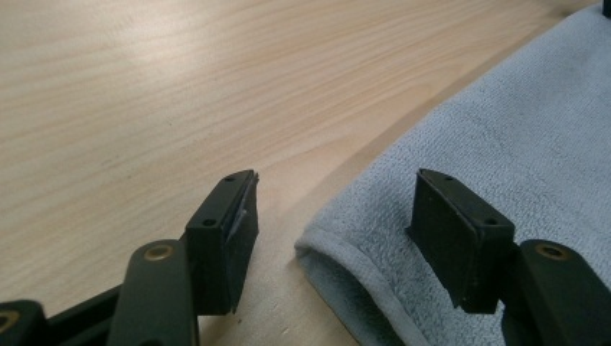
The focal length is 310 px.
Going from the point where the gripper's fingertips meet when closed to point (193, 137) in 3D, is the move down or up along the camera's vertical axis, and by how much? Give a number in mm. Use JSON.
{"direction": "up", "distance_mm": 23}

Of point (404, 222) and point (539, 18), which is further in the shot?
point (539, 18)

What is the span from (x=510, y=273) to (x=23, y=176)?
0.160 m

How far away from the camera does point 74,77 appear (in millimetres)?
145

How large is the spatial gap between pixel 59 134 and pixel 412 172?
14.5 centimetres

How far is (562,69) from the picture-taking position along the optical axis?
0.205 metres

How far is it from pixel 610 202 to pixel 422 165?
11.5cm

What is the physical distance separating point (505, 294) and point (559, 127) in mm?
163

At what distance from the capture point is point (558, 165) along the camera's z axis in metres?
0.165

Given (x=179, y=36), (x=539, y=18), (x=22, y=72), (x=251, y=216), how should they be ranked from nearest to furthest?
(x=251, y=216) → (x=22, y=72) → (x=179, y=36) → (x=539, y=18)

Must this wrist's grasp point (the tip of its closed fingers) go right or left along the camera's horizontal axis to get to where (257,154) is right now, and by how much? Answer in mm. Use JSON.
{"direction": "left", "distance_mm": 32}

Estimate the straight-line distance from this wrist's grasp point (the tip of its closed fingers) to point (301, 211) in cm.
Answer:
2.4

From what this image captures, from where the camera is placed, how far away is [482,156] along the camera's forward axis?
148 mm

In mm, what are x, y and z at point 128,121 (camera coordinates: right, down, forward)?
(-79, -23, 138)

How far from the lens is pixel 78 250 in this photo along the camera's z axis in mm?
108

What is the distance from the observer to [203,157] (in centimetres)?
13.7

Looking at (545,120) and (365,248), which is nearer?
(365,248)

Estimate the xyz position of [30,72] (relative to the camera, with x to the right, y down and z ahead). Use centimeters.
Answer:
(-12.5, -4.6, 14.1)

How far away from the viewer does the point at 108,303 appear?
2.46 inches

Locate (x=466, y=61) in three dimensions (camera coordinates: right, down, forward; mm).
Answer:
(112, -79, 218)

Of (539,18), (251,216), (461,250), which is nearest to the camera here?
(461,250)

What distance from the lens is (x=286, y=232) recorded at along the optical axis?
0.414 ft

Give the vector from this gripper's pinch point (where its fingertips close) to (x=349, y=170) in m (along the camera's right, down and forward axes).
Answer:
(0.011, -0.009, 0.035)

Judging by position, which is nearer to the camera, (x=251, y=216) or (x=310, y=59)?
(x=251, y=216)

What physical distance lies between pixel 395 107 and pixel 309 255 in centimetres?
10.7

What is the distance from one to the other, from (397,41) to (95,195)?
19.9 cm

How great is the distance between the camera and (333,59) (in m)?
0.189
